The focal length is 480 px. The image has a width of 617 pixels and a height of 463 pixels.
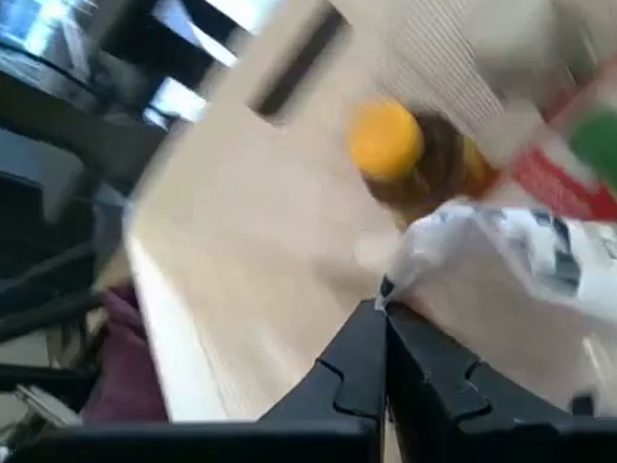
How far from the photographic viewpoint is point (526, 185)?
0.28 metres

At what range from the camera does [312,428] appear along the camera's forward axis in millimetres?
36

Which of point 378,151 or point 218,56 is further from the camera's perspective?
point 218,56

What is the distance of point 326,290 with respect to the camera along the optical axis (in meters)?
0.41

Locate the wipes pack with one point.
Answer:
(401,274)

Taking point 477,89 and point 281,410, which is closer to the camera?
point 281,410

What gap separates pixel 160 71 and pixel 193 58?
61mm

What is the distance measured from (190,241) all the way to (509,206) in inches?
8.26

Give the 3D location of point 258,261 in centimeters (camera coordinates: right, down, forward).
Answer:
(-3.6, 2.2, 36.3)

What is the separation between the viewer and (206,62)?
875mm

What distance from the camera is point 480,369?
0.230 ft

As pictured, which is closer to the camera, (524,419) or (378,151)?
(524,419)

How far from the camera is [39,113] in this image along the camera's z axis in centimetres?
46.0

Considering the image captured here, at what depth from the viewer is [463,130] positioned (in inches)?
13.76

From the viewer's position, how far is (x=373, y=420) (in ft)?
0.19

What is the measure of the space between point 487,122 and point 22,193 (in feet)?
9.22

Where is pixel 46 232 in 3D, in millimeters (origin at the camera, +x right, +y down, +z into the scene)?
(-1443, 8, 2783)

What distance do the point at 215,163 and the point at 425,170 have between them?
0.14 metres
